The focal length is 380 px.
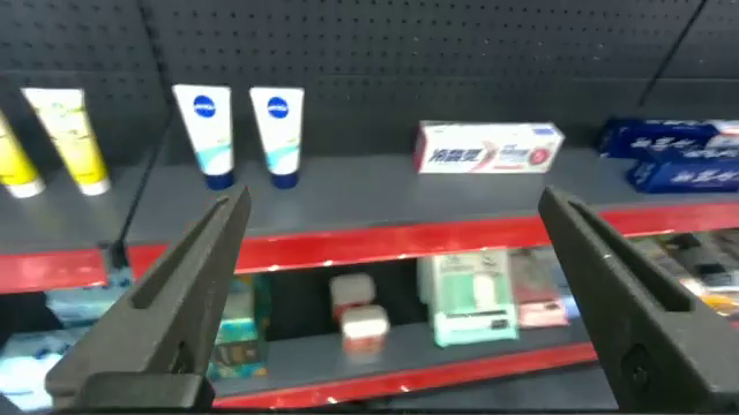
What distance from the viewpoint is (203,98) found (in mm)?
371

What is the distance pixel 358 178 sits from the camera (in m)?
0.48

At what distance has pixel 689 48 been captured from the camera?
723mm

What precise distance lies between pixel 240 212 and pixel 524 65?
27.25 inches

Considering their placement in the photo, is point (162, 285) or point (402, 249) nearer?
point (162, 285)

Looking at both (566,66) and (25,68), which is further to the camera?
(566,66)

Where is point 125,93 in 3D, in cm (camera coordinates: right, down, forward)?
(-36.2, -17.5, 55.8)

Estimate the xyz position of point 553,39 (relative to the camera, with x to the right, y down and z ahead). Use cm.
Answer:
(31.7, -30.0, 66.1)

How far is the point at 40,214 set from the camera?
1.273 feet

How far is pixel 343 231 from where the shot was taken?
1.340ft

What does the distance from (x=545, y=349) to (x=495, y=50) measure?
593 mm

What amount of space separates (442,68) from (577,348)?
63.6cm

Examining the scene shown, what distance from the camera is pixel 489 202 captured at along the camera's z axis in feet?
1.52

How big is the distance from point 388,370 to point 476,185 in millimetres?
411

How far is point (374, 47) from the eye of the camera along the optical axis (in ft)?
1.98

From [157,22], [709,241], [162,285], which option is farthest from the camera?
[709,241]

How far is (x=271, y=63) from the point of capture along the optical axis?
583 millimetres

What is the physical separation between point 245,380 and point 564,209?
69.0 centimetres

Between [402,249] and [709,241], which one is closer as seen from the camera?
[402,249]

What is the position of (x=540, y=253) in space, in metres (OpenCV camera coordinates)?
(0.412, 0.099, 0.926)

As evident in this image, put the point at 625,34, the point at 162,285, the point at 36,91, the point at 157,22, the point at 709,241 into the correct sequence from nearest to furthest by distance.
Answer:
the point at 162,285 → the point at 36,91 → the point at 157,22 → the point at 625,34 → the point at 709,241

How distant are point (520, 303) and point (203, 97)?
72.2 cm

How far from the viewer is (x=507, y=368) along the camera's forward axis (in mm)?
779
